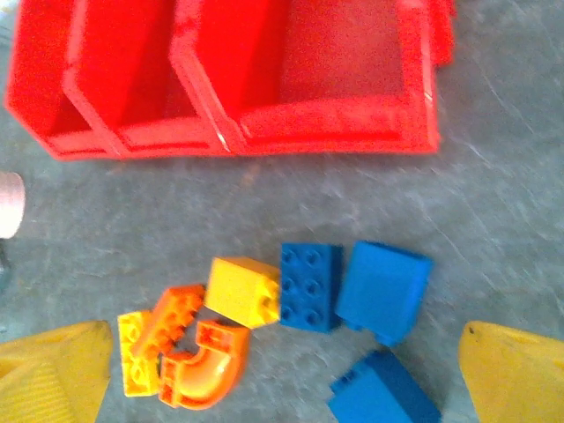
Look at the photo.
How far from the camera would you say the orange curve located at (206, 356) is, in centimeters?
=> 23.9 cm
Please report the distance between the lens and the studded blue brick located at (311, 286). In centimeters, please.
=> 19.1 cm
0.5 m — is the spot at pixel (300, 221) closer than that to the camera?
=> Yes
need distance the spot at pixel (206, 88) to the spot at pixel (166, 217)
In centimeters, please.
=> 14.2 cm
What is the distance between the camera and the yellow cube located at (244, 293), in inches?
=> 8.0 in
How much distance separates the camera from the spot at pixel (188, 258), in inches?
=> 10.8 in
